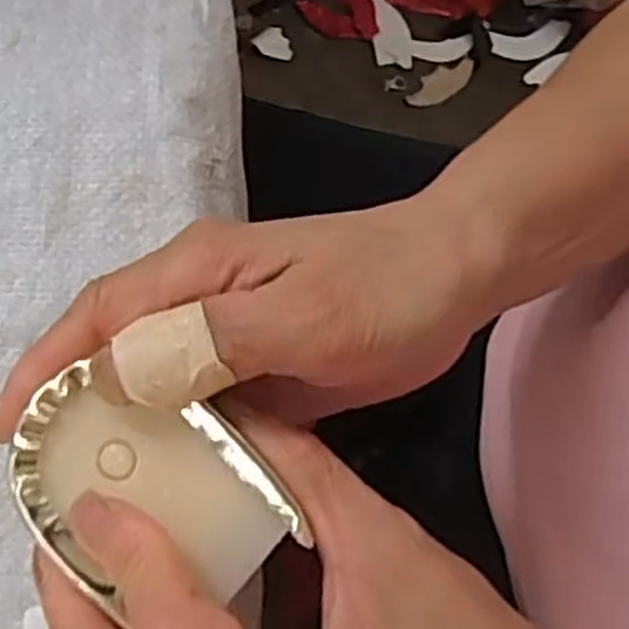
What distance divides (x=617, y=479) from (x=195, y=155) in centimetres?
17.6

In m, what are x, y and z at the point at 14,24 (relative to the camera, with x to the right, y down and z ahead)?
(-0.122, -0.118, 0.321)

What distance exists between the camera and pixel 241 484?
21.4cm

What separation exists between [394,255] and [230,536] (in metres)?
0.08

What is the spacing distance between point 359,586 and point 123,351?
0.240ft

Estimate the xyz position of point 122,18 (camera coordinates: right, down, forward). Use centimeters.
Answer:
(-7.8, -12.1, 32.8)

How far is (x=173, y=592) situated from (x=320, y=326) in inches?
2.58

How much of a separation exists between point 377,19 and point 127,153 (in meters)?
0.91

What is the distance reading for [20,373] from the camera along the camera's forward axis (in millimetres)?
210

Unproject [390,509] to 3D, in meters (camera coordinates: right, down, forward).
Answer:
(0.016, 0.045, 0.218)

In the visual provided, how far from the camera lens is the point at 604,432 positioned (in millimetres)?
295

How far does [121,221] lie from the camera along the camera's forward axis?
0.31m

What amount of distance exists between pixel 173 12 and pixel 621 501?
23.4 centimetres

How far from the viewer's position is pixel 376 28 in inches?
45.06

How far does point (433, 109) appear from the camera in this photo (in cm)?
113.8

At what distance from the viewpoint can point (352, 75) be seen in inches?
44.62

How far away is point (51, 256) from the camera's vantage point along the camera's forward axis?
0.30 meters

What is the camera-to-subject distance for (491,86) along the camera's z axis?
115.3cm
